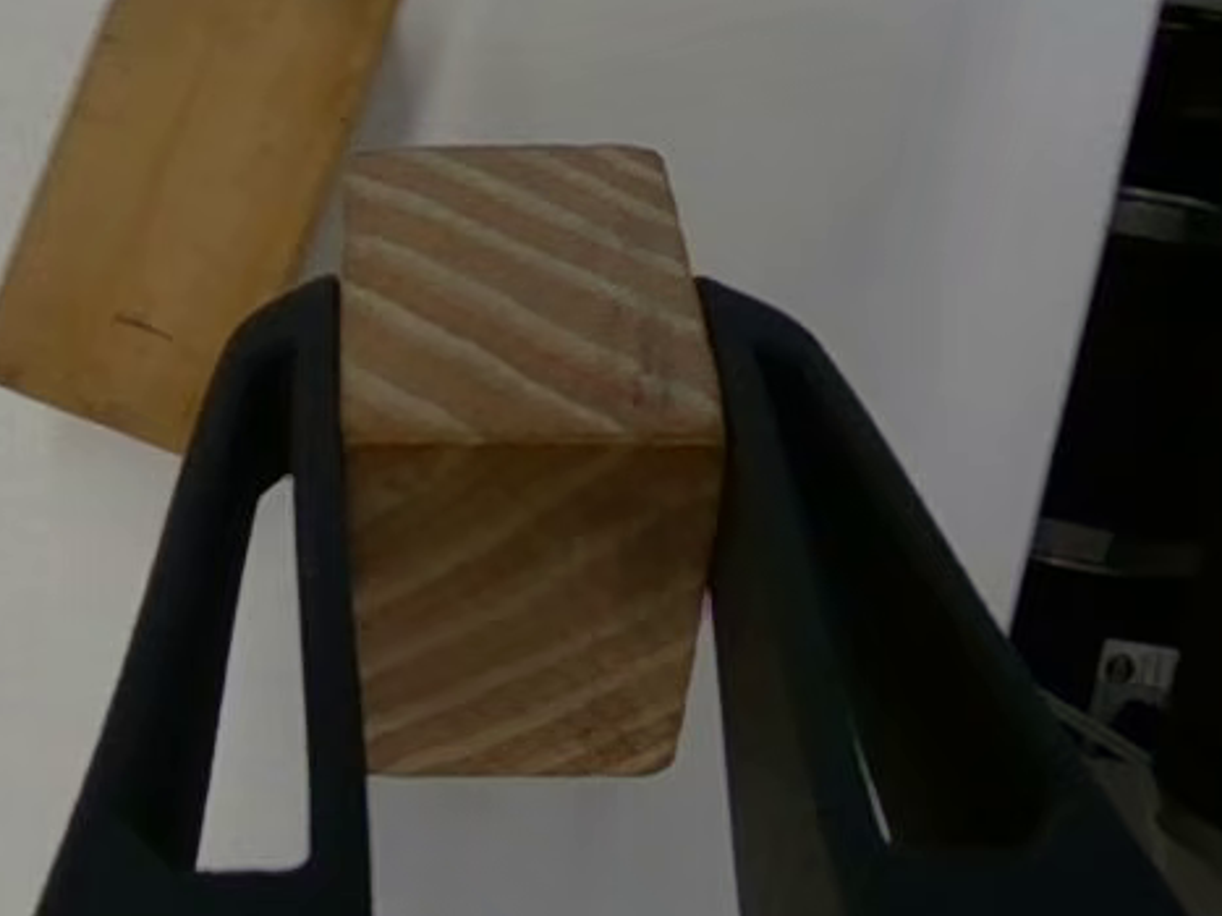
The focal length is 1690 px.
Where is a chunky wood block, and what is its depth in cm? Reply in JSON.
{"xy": [527, 454], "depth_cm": 11.2}
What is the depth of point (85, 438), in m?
0.224
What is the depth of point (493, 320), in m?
0.120
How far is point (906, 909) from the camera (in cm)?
7.6
